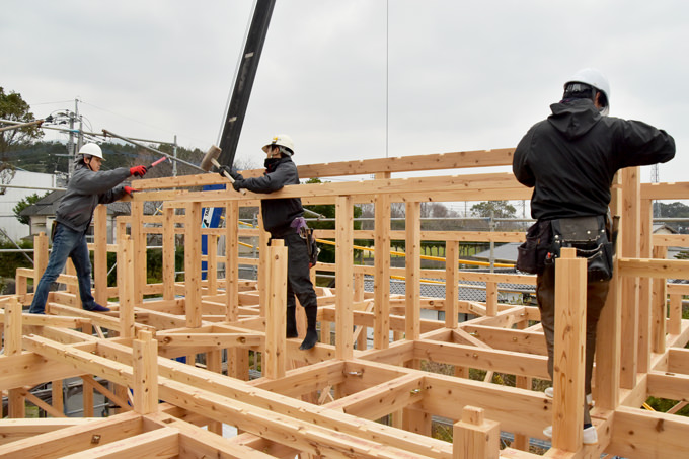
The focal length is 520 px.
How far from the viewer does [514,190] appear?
375 cm

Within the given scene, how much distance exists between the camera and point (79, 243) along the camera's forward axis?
605 centimetres

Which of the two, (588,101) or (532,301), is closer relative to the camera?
(588,101)

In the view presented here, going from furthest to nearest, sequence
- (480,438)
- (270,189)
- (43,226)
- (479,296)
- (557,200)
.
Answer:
(43,226)
(479,296)
(270,189)
(557,200)
(480,438)

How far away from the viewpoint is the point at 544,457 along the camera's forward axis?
2.18 metres

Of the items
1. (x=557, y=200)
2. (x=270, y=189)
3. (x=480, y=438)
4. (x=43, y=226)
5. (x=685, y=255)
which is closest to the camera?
(x=480, y=438)

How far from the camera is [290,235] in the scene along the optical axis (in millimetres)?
4395

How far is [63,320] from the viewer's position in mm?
5312

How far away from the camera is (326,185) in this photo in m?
3.70

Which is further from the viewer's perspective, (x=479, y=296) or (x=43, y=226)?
(x=43, y=226)

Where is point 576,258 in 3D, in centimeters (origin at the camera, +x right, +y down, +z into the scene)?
(95, 12, 212)

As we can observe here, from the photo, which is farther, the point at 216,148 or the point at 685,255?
the point at 685,255

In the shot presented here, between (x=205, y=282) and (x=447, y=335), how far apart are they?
6049 mm

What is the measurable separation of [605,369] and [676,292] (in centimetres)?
380

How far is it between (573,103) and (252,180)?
246 cm

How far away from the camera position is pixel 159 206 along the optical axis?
69.6 ft

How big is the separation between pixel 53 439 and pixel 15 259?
59.4 feet

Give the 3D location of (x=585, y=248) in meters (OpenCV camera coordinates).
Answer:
(1.10, 0.09, 2.38)

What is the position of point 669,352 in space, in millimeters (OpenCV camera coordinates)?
(2708, 1022, 4324)

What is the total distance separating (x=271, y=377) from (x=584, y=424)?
1867mm

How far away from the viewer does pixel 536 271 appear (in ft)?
8.40

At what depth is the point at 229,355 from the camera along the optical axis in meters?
6.29

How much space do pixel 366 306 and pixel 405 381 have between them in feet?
12.9
